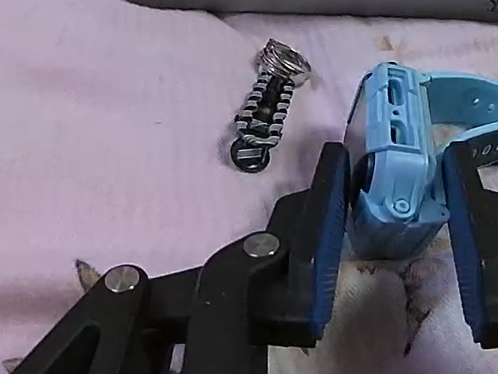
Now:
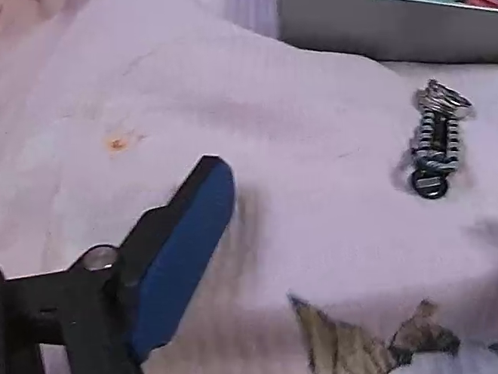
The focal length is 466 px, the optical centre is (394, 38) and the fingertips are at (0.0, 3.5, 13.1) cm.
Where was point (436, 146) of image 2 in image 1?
[262, 115]
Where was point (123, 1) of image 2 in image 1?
out of view
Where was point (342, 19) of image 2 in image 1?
out of view
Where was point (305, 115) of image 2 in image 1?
[132, 80]
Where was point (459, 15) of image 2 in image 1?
out of view
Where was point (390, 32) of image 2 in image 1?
out of view
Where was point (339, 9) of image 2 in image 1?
out of view
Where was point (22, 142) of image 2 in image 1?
out of view
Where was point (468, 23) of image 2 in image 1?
out of view
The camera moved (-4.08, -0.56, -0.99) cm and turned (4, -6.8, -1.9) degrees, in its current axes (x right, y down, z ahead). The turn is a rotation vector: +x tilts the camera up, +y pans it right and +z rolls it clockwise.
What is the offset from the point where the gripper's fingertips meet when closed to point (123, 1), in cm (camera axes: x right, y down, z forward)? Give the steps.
In image 1: out of view, so can't triangulate
Depth ≈ 18.2 cm
Right of the camera ≈ -12.1 cm
Down from the camera ≈ -1.6 cm
From the fingertips = (right, down, depth) − fingertips = (-12.1, -1.6, 18.2) − (0.0, 3.5, 13.1) = (-12.1, -5.1, 5.1) cm
Would closing now pinch that exact spot? no
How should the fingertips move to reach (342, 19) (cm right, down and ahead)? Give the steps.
In image 1: out of view, so can't triangulate
Depth ≈ 18.0 cm
Right of the camera = (x − centre x) × depth ÷ focal length = (342 − 394) × 18.0 ÷ 466 = -2.0 cm
Down from the camera = (y − centre y) × depth ÷ focal length = (19 − 38) × 18.0 ÷ 466 = -0.7 cm
From the fingertips = (right, down, depth) − fingertips = (-2.0, -0.7, 18.0) − (0.0, 3.5, 13.1) = (-2.0, -4.2, 4.9) cm
Would closing now pinch that exact spot? no
